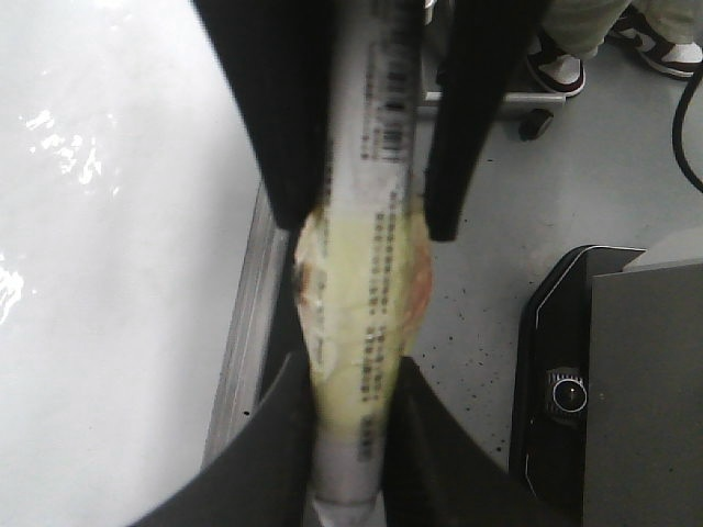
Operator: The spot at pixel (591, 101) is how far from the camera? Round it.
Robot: Estimated at 115 cm.
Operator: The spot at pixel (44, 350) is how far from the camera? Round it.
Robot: Estimated at 21 cm.
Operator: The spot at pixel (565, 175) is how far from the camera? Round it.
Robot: Estimated at 111 cm.
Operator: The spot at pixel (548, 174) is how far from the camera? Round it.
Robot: Estimated at 112 cm.
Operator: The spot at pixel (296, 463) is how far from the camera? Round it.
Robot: Estimated at 7 cm.
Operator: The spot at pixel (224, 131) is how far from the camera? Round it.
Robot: Estimated at 26 cm.
